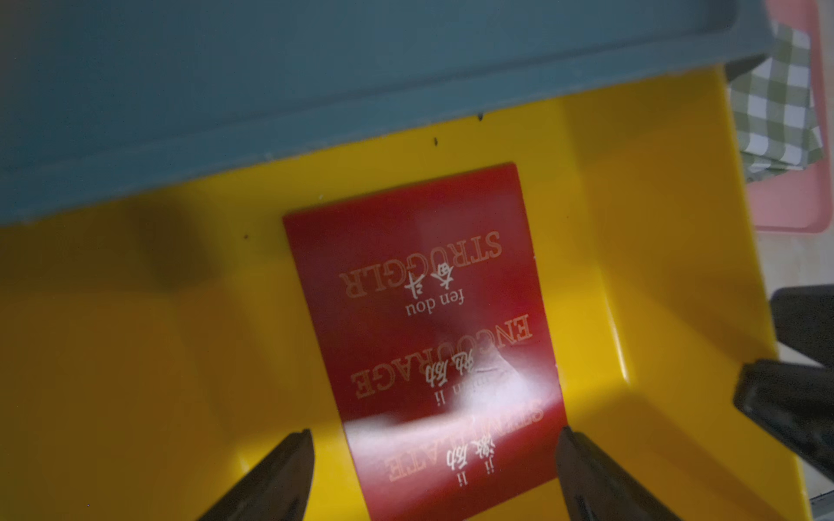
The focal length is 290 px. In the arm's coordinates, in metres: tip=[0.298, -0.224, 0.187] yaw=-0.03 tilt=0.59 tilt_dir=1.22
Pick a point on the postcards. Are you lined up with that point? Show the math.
Postcards: at (419, 292)
Spot straight below the gripper: (411, 405)
Gap right in the picture ≈ 0.003 m
Gap up in the picture ≈ 0.045 m
Picture right, in the arm's axes = (cos(yaw), sin(yaw)) = (cos(-0.03), sin(-0.03)) = (1.000, -0.030)
Picture up, in the arm's axes = (-sin(yaw), cos(yaw)) = (0.030, 1.000)
Move = gap right × picture right + gap up × picture up = 0.003 × (1.000, -0.030) + 0.045 × (0.030, 1.000) = (0.004, 0.045) m
New position = tip + move = (0.298, -0.224) + (0.004, 0.045) = (0.302, -0.179) m
Distance to move = √(0.004² + 0.045²) = 0.045 m
Lined up (within 0.02 m)? 0.045 ≥ 0.02, so no
